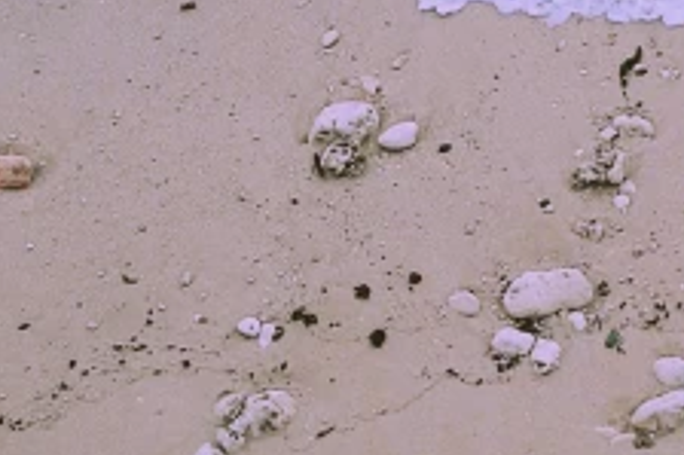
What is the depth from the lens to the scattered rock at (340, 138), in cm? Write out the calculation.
Edges: (344, 100), (344, 178)
Actual size across the line of sight ~ 28.6 cm
Size in pixels = 178 - 100 = 78 px
Focal length ~ 1610 px
Distance from the camera = focal length * actual size / size in pixels = 1610 * 28.6 / 78 = 590.3 cm
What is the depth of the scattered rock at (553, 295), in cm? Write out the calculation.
Edges: (502, 301), (594, 288)
Actual size across the line of sight ~ 30.9 cm
Size in pixels = sqrt((594 - 502)**2 + (301 - 288)**2) = 93 px
Distance from the camera = focal length * actual size / size in pixels = 1610 * 30.9 / 93 = 534.9 cm
